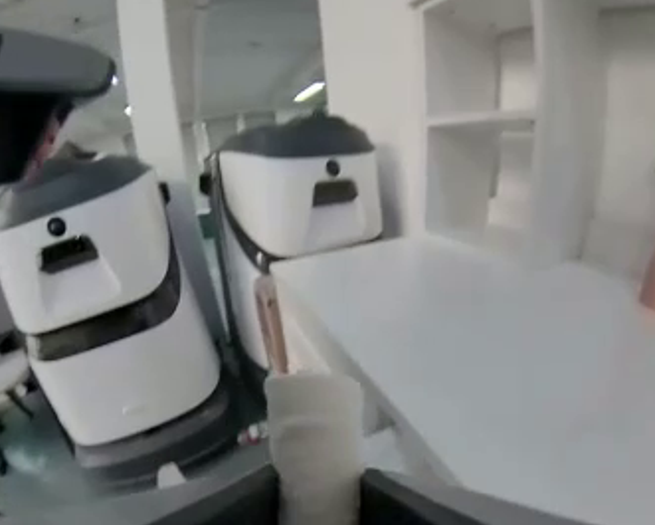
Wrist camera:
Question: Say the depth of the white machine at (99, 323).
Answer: Around 71.7 cm.

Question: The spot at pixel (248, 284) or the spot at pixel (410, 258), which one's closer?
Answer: The spot at pixel (410, 258).

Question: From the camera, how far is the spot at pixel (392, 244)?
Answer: Around 66.7 cm.

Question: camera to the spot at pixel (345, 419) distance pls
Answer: Around 9.3 cm.

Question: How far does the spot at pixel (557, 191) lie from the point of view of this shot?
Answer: Around 44.6 cm.

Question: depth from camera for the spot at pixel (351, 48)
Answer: Around 126.8 cm.

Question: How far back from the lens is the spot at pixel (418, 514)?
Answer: Around 5.9 cm.

